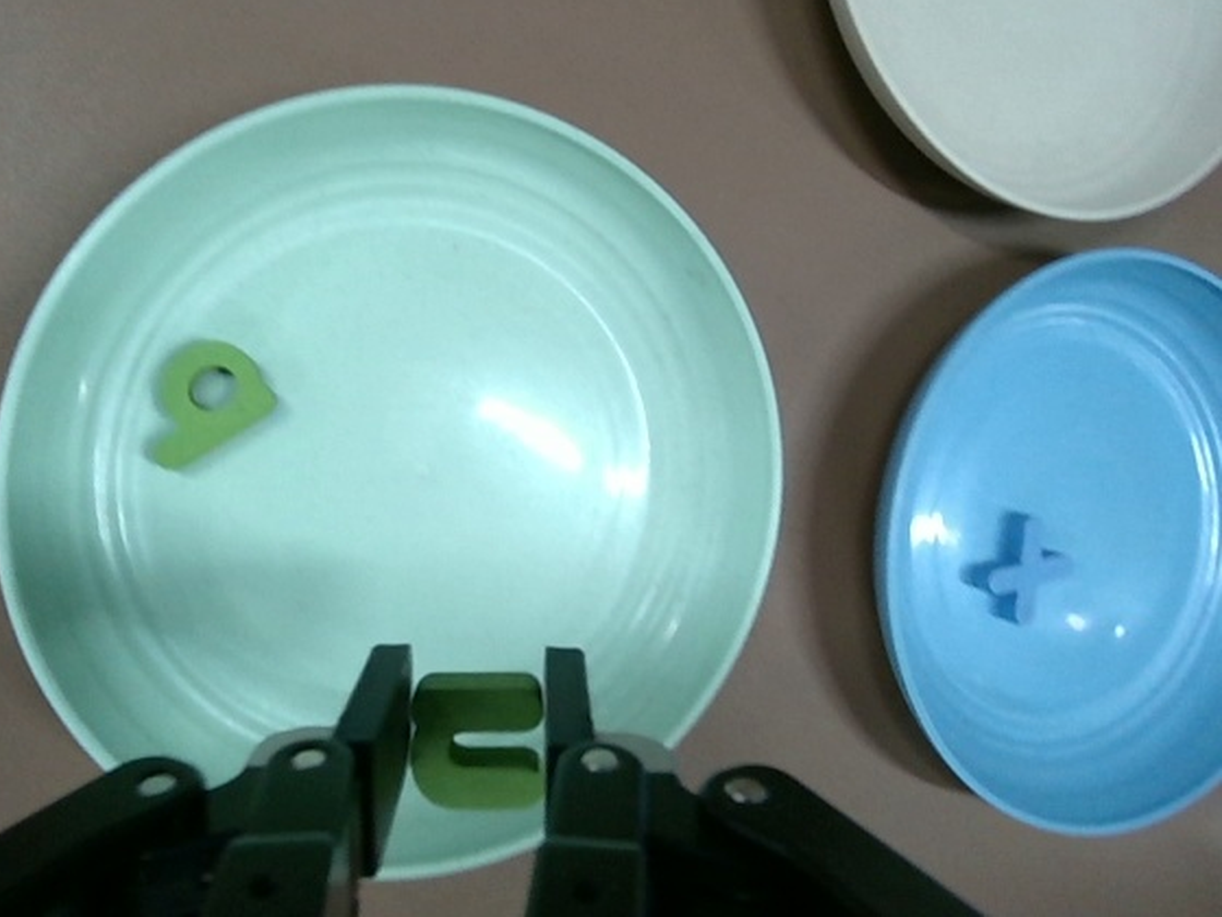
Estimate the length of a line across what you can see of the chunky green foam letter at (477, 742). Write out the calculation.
True size ≈ 2.5 cm
Opposite edges: (477, 673), (477, 811)
Size in pixels = 811 - 673 = 138 px
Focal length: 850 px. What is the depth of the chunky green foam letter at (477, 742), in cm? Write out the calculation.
Depth = focal length × true size / size in pixels = 850 × 2.5 / 138 = 15.4 cm
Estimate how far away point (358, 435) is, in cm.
22.8
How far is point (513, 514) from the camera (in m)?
0.241
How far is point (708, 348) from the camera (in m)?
0.242
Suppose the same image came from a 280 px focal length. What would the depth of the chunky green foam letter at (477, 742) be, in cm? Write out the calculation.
Depth = focal length × true size / size in pixels = 280 × 2.5 / 138 = 5.1 cm
